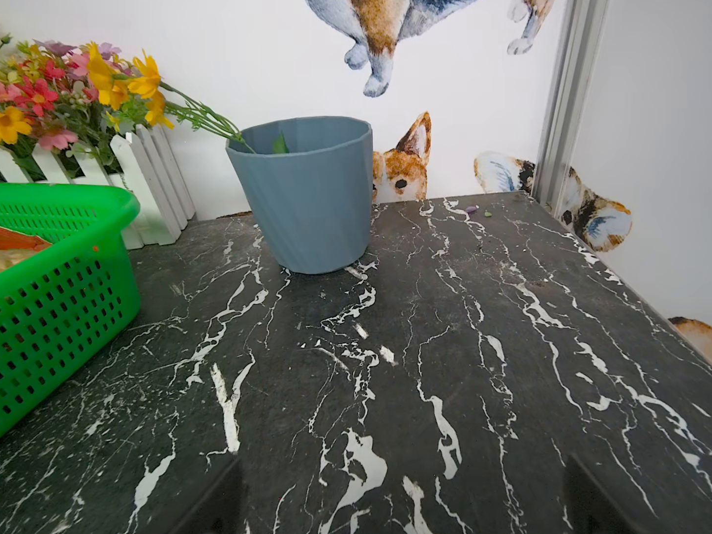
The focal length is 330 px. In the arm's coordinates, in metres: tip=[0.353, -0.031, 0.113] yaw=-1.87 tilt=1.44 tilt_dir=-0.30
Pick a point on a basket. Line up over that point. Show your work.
Basket: pixel (34, 321)
Where the gripper would land: below the image
Gap right in the image ≈ -0.250 m
Gap up in the image ≈ 0.115 m
Image right, in the arm's axes = (cos(yaw), sin(yaw)) = (cos(-1.87), sin(-1.87)) = (-0.295, -0.956)
Image up, in the arm's axes = (-sin(yaw), cos(yaw)) = (0.956, -0.295)
Move = gap right · image right + gap up · image up = -0.250 · (-0.295, -0.956) + 0.115 · (0.956, -0.295) = (0.184, 0.205) m
New position = tip + move = (0.353, -0.031) + (0.184, 0.205) = (0.537, 0.174) m
Distance to move = √(0.184² + 0.205²) = 0.275 m
Lined up to begin with (within 0.02 m)? 0.275 ≥ 0.02, so no
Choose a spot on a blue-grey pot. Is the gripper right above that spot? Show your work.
Blue-grey pot: pixel (309, 188)
Where the gripper would land: below the image
Gap right in the image ≈ -0.084 m
Gap up in the image ≈ 0.223 m
Image right, in the arm's axes = (cos(yaw), sin(yaw)) = (cos(-1.87), sin(-1.87)) = (-0.295, -0.956)
Image up, in the arm's axes = (-sin(yaw), cos(yaw)) = (0.956, -0.295)
Move = gap right · image right + gap up · image up = -0.084 · (-0.295, -0.956) + 0.223 · (0.956, -0.295) = (0.238, 0.015) m
New position = tip + move = (0.353, -0.031) + (0.238, 0.015) = (0.591, -0.016) m
Distance to move = √(0.238² + 0.015²) = 0.238 m
Lined up (within 0.02 m)? 0.238 ≥ 0.02, so no
